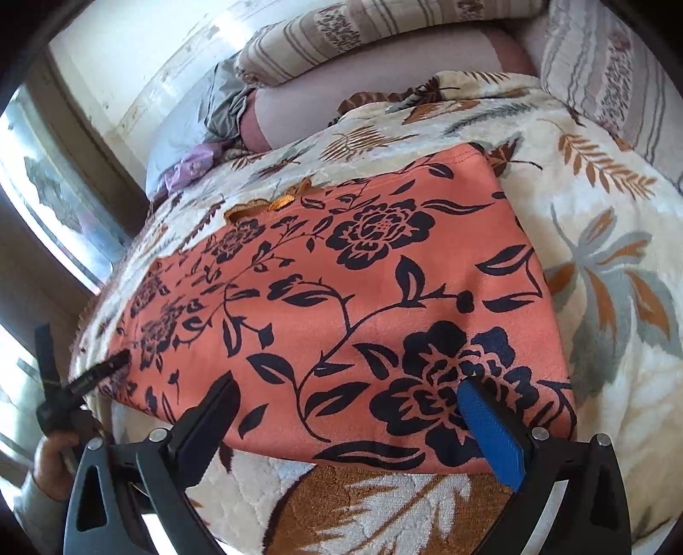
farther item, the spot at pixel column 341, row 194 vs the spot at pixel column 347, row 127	the spot at pixel column 347, row 127
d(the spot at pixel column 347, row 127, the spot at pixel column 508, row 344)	49.4 cm
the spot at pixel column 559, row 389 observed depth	7.4 cm
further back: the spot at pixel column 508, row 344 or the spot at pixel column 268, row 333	the spot at pixel column 268, row 333
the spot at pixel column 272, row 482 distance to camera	11.9 cm
